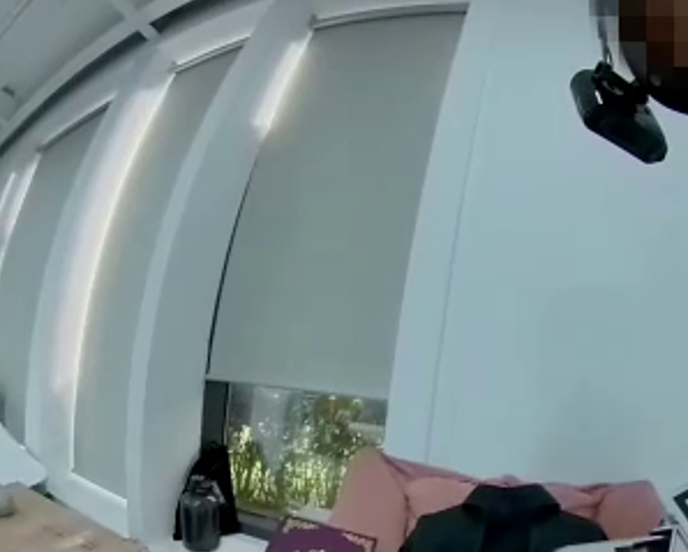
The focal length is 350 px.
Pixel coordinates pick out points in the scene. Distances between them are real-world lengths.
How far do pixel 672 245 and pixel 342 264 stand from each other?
0.95 m

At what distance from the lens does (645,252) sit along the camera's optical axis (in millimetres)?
613

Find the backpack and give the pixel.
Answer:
[492, 532]

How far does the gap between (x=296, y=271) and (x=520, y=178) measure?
768 millimetres

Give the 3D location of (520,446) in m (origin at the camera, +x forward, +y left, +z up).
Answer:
(0.590, -0.347, -0.342)

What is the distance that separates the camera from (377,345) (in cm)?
104.9

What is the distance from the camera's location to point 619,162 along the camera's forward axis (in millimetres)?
720

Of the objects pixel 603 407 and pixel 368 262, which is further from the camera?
pixel 368 262

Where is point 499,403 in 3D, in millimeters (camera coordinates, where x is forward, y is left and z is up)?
(643, -313, -256)

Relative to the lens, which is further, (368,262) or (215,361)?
(215,361)

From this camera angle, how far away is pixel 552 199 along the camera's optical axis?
2.481 feet

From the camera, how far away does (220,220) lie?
1421 mm

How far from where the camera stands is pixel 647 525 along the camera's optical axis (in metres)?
0.35

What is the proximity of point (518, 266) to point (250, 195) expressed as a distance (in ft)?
3.65

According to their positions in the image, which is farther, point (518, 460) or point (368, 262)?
point (368, 262)

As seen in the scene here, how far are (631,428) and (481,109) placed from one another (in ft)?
2.99

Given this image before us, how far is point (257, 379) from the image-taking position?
1.21 meters

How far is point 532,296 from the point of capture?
2.275 feet
